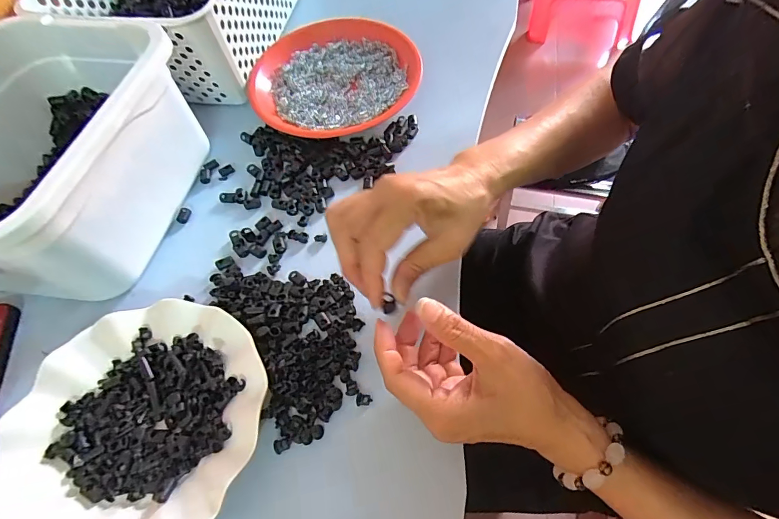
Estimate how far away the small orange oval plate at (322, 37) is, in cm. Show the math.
Edges: (246, 90), (422, 66)
Real size ≈ 20.9 cm
Size in the image = √((422 - 246)² + (90 - 66)²) = 178 px
Focal length ≈ 400 px
Depth = focal length · real size / size in the image = 400 · 20.9 / 178 = 47.0 cm
